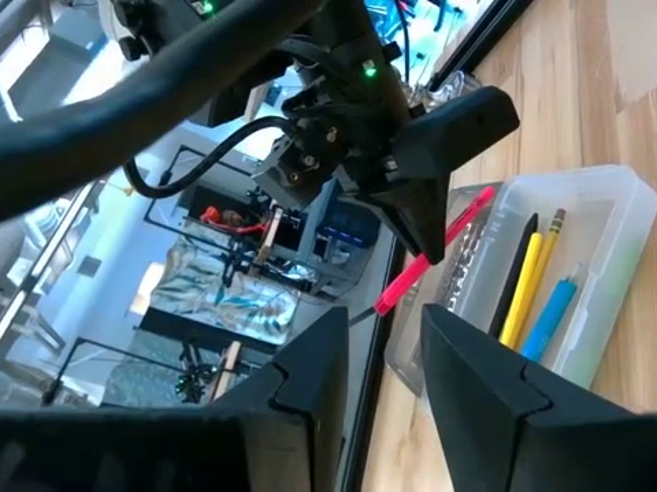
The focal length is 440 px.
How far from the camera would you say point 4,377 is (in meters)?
3.688

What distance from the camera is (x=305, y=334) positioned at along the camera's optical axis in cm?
8.7

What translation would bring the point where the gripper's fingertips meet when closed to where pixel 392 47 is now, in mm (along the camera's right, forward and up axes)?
(25, 168, 145)

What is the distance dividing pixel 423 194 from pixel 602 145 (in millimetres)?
170

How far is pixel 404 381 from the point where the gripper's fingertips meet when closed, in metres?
0.365

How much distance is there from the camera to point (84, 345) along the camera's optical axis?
3703mm

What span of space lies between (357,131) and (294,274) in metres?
3.776

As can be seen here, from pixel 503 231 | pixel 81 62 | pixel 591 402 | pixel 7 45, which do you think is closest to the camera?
pixel 591 402

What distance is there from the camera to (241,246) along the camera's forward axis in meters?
3.922

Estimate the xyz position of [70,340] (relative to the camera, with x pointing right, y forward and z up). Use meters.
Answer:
(-2.147, 3.752, -0.794)

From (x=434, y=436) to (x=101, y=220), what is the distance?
13.778 feet

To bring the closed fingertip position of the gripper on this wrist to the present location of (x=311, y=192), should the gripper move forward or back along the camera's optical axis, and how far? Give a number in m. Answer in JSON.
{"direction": "forward", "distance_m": 0.158}

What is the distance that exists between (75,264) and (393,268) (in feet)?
12.981

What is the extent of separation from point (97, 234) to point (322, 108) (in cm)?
423.7

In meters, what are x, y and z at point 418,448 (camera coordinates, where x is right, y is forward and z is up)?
(0.090, 0.434, -0.202)

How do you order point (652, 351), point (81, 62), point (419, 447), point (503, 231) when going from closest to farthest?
point (652, 351)
point (503, 231)
point (419, 447)
point (81, 62)

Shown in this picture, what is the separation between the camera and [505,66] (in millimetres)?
570

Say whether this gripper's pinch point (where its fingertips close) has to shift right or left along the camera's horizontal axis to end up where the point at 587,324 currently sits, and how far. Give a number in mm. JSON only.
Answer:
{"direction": "right", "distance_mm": 140}

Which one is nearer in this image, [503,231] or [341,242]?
[503,231]

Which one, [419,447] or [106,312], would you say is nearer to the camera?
[419,447]

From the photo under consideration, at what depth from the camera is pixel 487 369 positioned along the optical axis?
0.069 meters

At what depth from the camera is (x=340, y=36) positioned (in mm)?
260

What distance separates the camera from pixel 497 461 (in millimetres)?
63

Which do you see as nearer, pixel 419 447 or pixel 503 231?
pixel 503 231

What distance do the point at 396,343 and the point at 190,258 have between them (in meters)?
3.653

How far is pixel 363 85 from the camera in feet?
0.871

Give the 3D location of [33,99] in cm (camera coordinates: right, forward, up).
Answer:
(-236.4, 363.8, 118.2)
